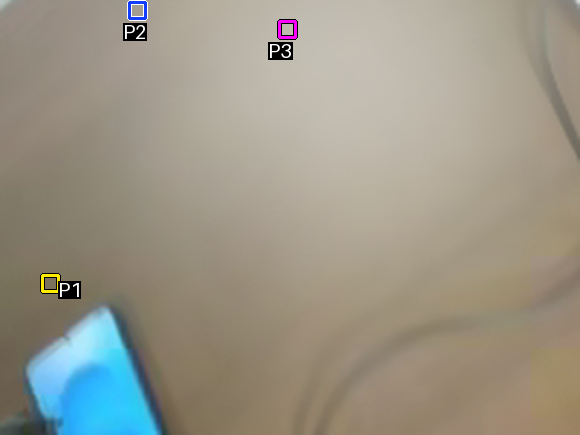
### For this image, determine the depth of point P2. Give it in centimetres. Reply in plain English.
About 71.9 cm from the camera.

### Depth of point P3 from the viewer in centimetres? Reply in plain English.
It's 64.3 cm away.

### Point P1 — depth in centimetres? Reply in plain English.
68.8 cm from the camera.

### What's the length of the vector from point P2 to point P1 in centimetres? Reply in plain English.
Around 20.2 cm.

